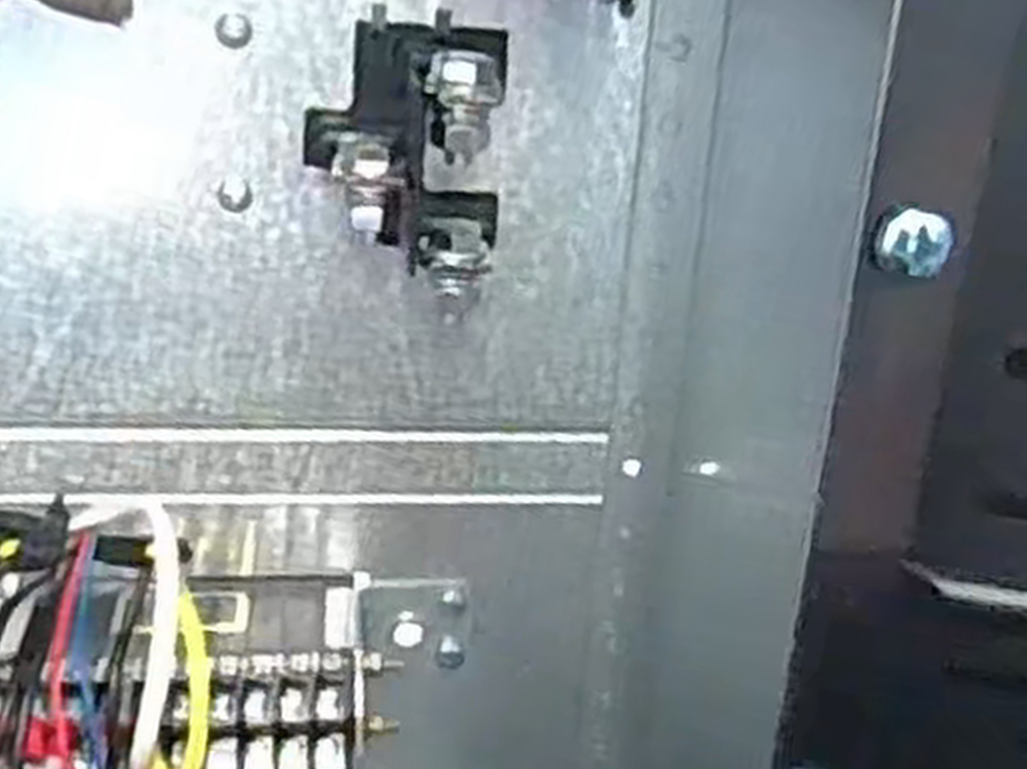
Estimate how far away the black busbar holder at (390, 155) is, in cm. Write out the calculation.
Edge pixels: (443, 13), (445, 298)
Actual size ~ 7.0 cm
Apparent size = sqrt((445 - 443)**2 + (298 - 13)**2) = 285 px
Focal length ~ 1390 px
Distance = focal length * actual size / apparent size = 1390 * 7.0 / 285 = 34.1 cm
